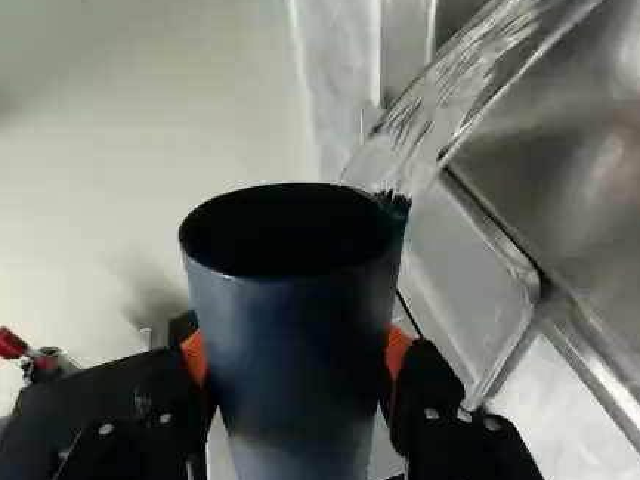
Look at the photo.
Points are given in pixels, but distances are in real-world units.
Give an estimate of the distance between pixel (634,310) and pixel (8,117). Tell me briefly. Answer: Between pixel (634,310) and pixel (8,117), the distance is 62.3 centimetres.
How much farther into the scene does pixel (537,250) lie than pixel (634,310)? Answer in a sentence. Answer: The distance from the camera to pixel (537,250) exceeds that to pixel (634,310) by 4.5 centimetres.
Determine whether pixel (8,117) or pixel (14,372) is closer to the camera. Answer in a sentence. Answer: In the depth comparison of pixel (8,117) and pixel (14,372), the closer one is pixel (8,117).
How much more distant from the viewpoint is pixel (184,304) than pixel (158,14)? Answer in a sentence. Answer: Relative to the camera, pixel (184,304) is deeper than pixel (158,14) by 29.8 centimetres.
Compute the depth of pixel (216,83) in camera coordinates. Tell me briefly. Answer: From the lens, pixel (216,83) is about 44.2 centimetres away.
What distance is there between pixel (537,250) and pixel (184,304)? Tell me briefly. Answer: The distance separating pixel (537,250) and pixel (184,304) is roughly 60.9 centimetres.
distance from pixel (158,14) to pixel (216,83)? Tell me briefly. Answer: Pixel (158,14) and pixel (216,83) are 8.9 centimetres apart.
